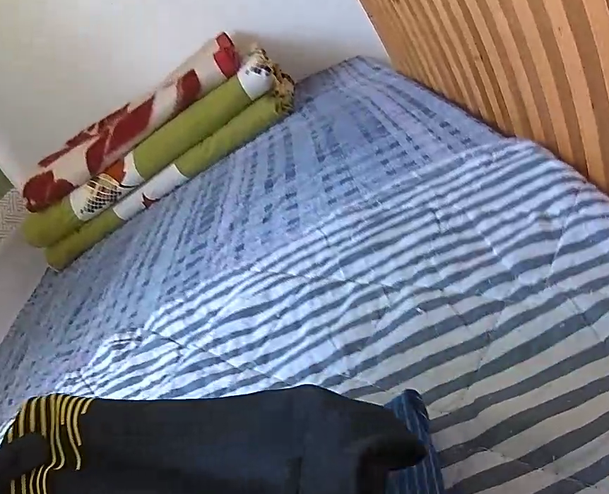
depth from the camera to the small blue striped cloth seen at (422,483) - 167 mm.
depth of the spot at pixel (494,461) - 174 mm.
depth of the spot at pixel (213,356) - 366 mm.
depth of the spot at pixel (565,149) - 354 mm.
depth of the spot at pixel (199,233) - 682 mm.
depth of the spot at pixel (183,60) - 1253 mm.
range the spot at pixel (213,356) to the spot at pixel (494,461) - 257 mm.
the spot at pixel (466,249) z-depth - 307 mm.
